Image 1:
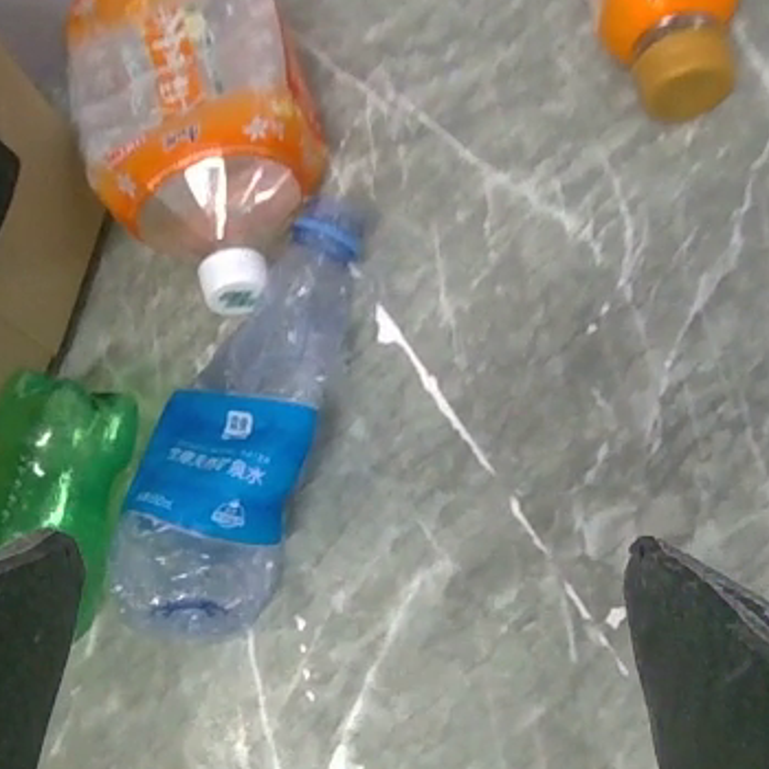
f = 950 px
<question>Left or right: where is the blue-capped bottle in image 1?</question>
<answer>left</answer>
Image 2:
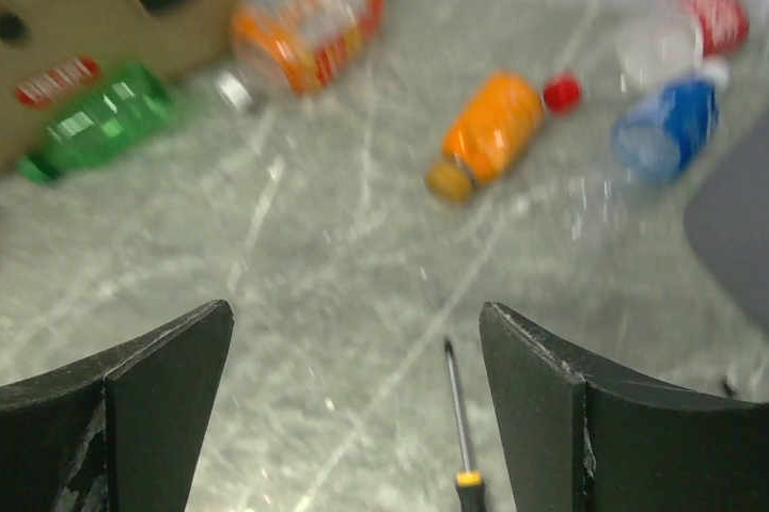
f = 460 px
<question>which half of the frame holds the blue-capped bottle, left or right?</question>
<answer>right</answer>
